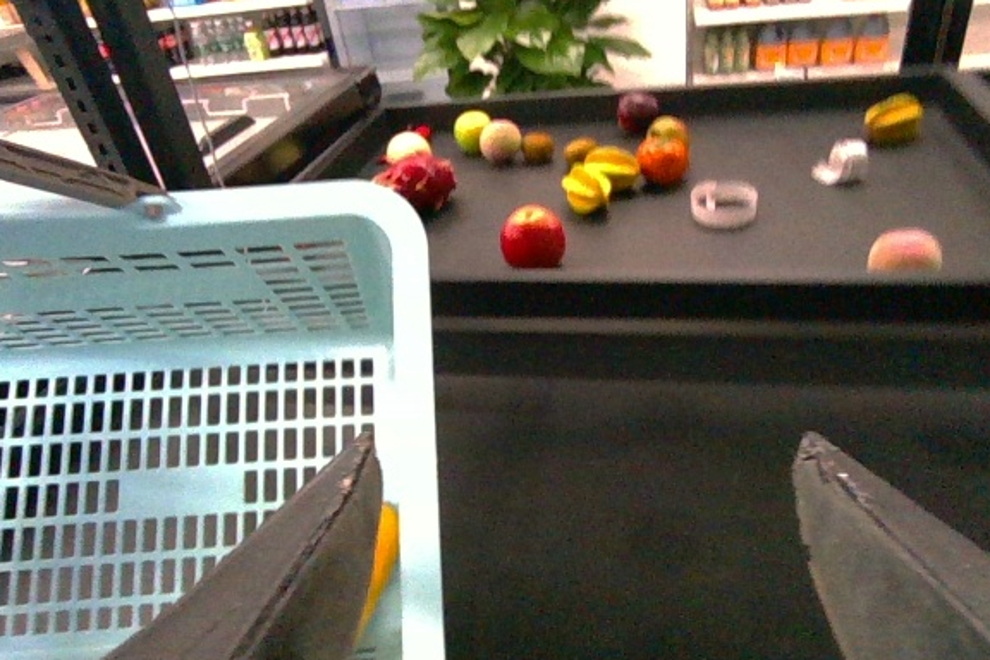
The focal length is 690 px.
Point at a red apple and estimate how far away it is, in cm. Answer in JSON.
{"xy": [533, 238], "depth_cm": 96.4}
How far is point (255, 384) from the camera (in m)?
0.497
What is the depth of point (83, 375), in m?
0.493
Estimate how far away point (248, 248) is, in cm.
34.9
